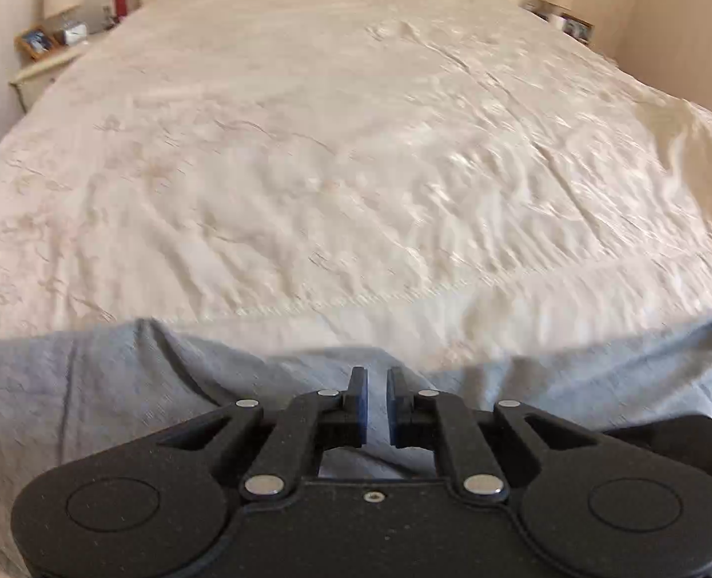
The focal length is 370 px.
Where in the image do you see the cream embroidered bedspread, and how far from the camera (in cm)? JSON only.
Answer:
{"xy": [372, 163], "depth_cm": 36.1}

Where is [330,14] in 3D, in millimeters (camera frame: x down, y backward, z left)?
(-750, -813, 82)

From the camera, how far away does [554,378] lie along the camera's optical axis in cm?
21.9

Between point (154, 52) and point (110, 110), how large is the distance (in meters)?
0.316

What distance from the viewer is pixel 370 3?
952 mm

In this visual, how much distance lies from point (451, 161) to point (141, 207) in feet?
1.046

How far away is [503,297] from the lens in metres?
0.277

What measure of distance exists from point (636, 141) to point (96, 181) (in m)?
0.870

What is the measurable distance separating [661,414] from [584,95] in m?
0.742

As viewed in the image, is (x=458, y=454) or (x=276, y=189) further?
(x=276, y=189)

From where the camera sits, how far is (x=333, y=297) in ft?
0.863

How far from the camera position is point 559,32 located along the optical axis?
1.054 metres

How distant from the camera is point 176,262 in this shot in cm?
26.4

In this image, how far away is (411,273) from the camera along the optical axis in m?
0.283

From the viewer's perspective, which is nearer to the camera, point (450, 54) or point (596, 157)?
point (596, 157)

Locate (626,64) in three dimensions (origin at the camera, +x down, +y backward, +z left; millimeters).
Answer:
(-1560, -1685, -1826)

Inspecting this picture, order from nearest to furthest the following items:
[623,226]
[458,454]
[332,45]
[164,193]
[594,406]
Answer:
[458,454], [594,406], [164,193], [623,226], [332,45]

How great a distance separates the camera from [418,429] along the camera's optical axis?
94 mm
